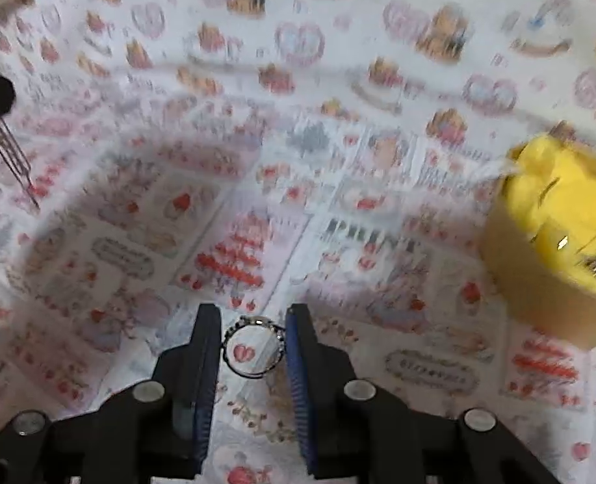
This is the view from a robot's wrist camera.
Q1. Please give distance of the tan cardboard box @ (561,301) from the spot at (500,191).
A1. approximately 2.6 inches

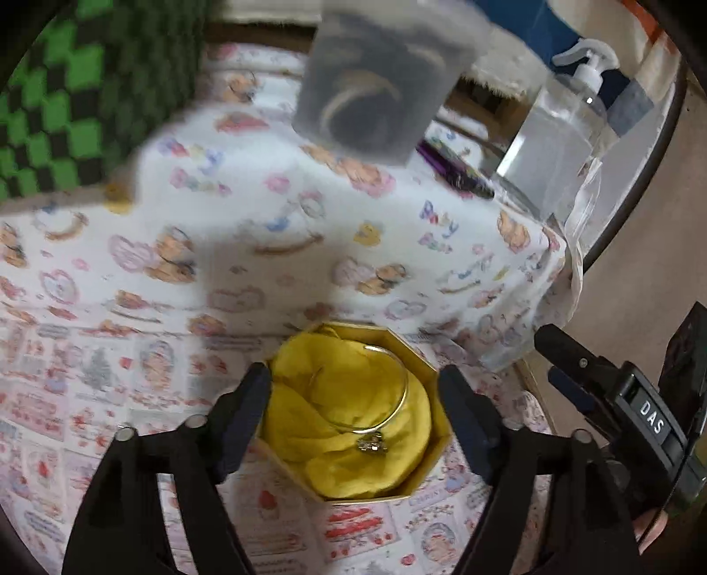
Q2. Please give distance of the small charm @ (372,443) from the gold octagonal box @ (432,458).
A2. approximately 1.6 inches

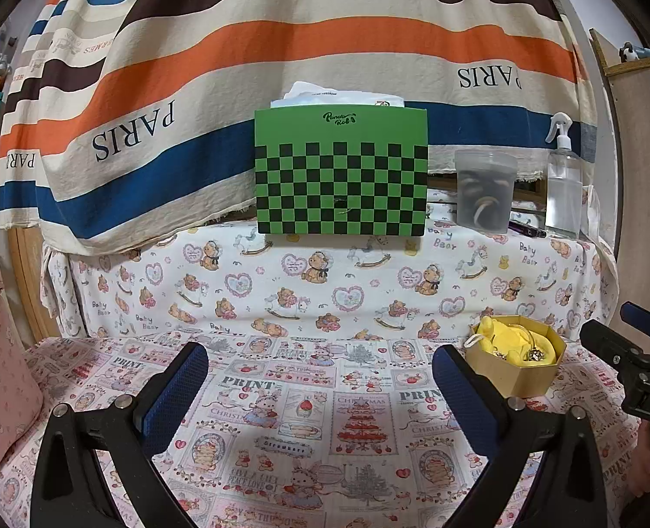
Q3. Please give distance of the spot at (437,222) from the box @ (516,368).
A3. approximately 8.1 inches

